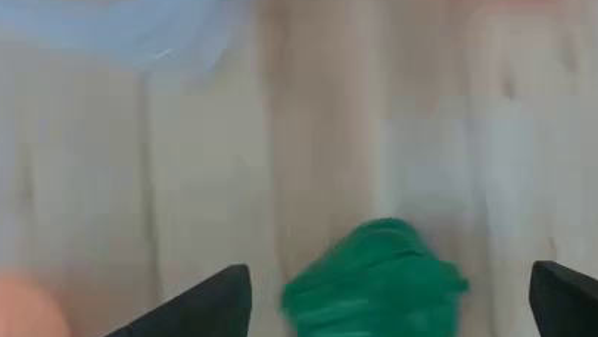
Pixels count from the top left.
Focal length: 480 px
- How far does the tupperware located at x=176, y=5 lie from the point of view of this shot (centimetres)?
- Roughly 19.1 cm from the viewpoint.
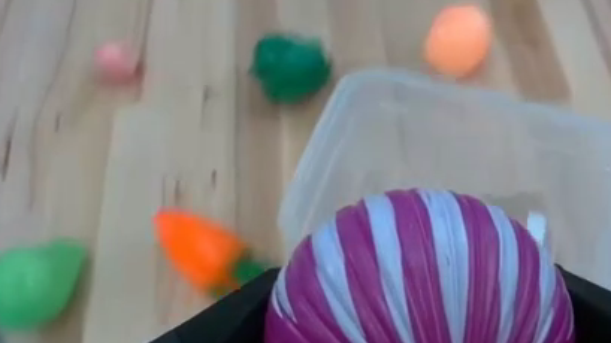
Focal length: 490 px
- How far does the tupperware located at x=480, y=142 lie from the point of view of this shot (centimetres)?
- Roughly 34.1 cm from the viewpoint.
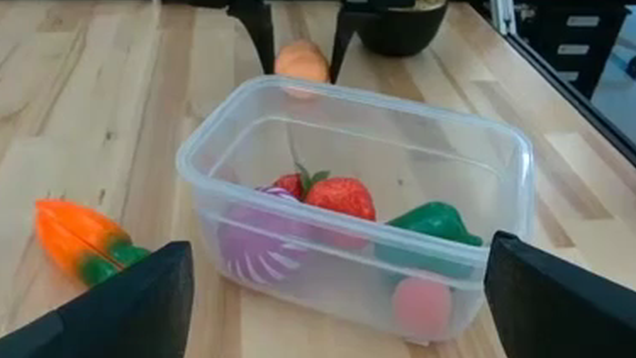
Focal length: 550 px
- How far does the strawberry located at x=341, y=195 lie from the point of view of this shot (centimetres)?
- Roughly 32.6 cm from the viewpoint.
